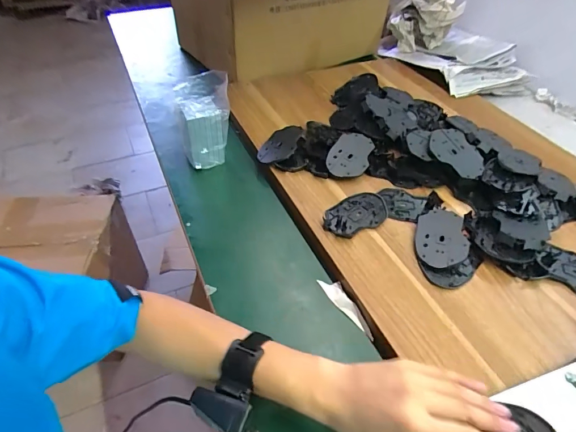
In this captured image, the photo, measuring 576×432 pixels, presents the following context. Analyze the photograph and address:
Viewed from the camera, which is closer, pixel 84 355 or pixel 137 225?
pixel 84 355

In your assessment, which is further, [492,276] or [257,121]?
[257,121]

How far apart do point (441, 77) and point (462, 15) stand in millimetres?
348

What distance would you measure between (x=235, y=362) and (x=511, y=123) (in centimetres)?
82.7

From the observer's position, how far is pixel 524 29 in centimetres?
107.7

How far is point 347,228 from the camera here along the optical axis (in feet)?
1.916

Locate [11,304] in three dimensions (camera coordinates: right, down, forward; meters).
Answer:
(-0.219, 0.070, 0.297)

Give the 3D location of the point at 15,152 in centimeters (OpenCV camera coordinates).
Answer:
(-132.4, -30.7, 181.9)

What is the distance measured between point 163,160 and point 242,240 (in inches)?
10.16

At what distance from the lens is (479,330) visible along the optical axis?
1.585 ft

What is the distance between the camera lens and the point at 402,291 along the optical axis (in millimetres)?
510

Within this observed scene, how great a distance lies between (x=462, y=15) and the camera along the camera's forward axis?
3.707 ft

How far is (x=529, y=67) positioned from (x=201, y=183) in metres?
0.965

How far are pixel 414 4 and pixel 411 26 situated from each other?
2.73 inches

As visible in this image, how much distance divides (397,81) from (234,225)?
0.604 metres

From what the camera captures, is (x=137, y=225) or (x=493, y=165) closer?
(x=493, y=165)

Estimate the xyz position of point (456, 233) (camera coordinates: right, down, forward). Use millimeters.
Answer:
(256, 27, 570)

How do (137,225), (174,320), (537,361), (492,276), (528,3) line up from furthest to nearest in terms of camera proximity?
(137,225) > (528,3) > (492,276) > (537,361) > (174,320)

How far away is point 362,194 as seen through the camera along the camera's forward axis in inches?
25.04

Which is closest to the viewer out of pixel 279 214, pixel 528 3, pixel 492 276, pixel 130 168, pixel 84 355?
pixel 84 355

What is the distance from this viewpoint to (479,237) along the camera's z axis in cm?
57.4

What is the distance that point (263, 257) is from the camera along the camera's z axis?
58.2cm

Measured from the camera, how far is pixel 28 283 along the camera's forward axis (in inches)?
12.70
